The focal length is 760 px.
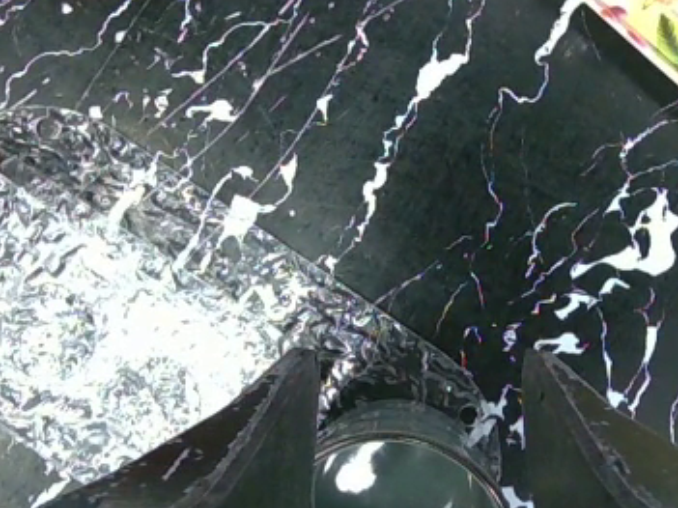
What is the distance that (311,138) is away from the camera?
34.9cm

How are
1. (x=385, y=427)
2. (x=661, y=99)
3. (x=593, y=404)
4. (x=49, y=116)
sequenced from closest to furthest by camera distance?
(x=593, y=404)
(x=385, y=427)
(x=661, y=99)
(x=49, y=116)

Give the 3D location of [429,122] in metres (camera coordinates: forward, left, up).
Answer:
(0.345, -0.042, 0.060)

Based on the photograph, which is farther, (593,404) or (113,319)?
(113,319)

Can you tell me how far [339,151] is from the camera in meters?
0.348

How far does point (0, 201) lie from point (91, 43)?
9.5cm

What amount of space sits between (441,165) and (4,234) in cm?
18.8

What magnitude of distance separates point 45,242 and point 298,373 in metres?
0.242

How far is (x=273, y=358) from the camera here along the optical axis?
0.347m

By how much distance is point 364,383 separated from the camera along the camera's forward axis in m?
0.343

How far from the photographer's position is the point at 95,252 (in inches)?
13.86

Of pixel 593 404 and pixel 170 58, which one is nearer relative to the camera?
pixel 593 404

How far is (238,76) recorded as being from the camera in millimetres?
353

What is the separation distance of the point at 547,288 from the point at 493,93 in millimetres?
93

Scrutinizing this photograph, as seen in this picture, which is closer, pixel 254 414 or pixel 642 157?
pixel 254 414

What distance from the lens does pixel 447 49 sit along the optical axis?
345 mm

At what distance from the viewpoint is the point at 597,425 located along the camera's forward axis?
0.322ft

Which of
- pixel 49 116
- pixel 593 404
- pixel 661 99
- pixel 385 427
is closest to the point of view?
pixel 593 404

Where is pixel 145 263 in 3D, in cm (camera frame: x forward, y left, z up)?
(35.3, 8.6, -0.5)

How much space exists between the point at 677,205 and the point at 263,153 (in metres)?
0.192

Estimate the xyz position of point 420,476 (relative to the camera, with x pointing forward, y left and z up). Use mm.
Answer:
(328, -36, -97)

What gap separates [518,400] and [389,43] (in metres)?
0.174

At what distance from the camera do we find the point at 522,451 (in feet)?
1.111
